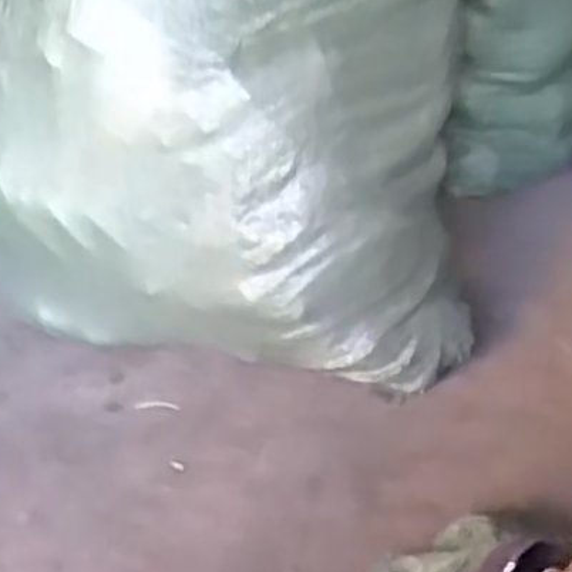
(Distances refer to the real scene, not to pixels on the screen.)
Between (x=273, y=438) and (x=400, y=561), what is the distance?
0.346 metres

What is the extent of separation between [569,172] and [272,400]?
1243mm

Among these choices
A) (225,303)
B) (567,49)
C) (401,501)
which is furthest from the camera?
(567,49)

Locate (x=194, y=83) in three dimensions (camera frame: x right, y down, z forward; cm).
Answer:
(-12.1, -26.0, 124.1)

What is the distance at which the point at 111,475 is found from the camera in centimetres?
122.8

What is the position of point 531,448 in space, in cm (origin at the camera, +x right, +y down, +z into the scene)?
(34.3, 23.1, 132.7)

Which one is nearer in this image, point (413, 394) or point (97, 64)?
point (97, 64)

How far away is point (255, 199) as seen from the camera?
4.261ft

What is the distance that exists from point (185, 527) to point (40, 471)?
0.256 m

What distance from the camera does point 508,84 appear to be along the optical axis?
2213 mm

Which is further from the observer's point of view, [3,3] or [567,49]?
[567,49]

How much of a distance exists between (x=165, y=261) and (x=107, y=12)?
1.089ft

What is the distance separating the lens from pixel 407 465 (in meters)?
1.268

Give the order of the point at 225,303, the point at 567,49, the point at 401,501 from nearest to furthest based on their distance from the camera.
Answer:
the point at 401,501 < the point at 225,303 < the point at 567,49

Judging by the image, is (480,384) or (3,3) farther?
(480,384)

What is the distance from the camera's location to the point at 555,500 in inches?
47.86

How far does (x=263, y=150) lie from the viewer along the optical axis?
1.278 meters

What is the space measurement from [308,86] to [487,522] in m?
0.610

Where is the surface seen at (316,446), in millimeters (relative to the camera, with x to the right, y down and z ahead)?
(43, 227, 1308)

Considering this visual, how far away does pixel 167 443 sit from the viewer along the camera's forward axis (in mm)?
1298

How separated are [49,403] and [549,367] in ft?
2.593

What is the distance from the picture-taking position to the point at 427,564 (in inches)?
39.07

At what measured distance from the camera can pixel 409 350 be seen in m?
1.407
